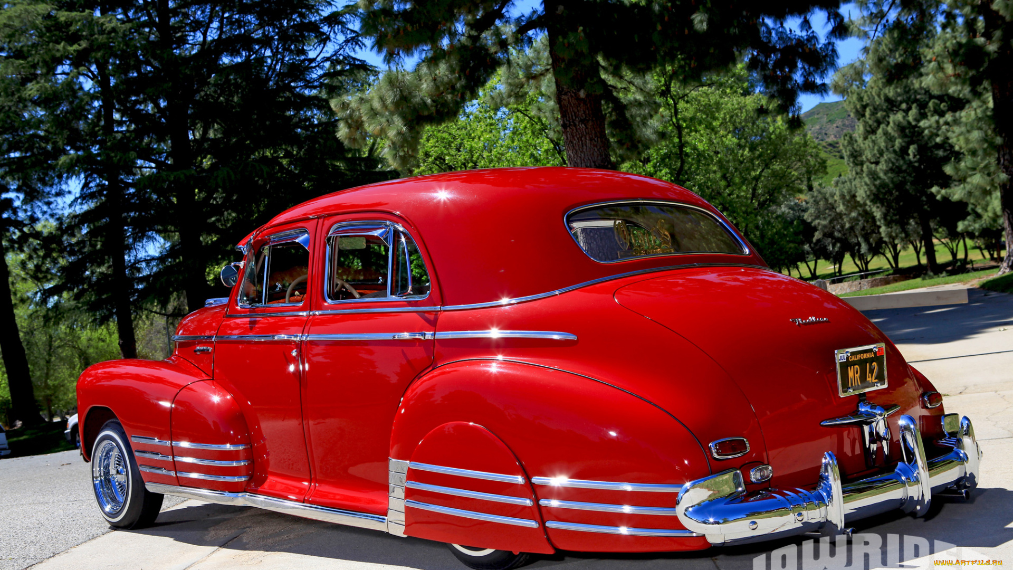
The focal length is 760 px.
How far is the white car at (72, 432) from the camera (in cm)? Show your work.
Edge pixels: (73, 414), (73, 446)
Actual size ~ 37.0 cm
Size in the image = 446 - 414 = 32 px
Distance = focal length * actual size / size in the image = 760 * 37.0 / 32 = 878.8 cm
